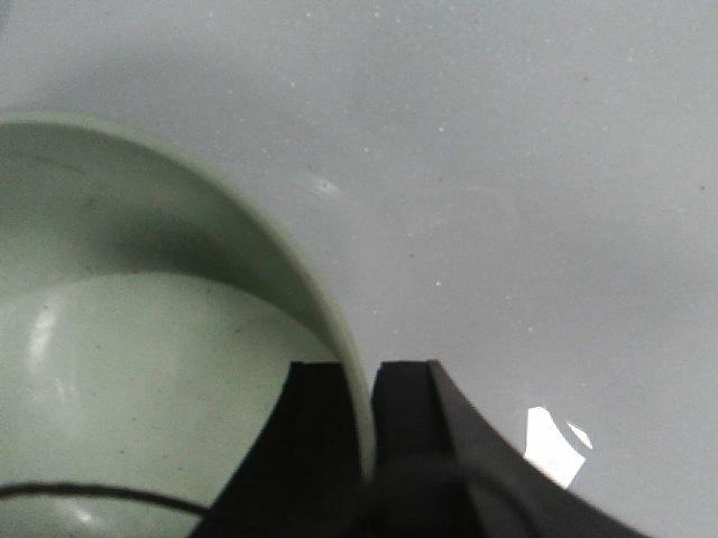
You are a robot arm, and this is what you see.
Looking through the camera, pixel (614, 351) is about 15 cm away.
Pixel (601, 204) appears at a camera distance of 14 cm.
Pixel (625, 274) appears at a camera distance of 14 cm.
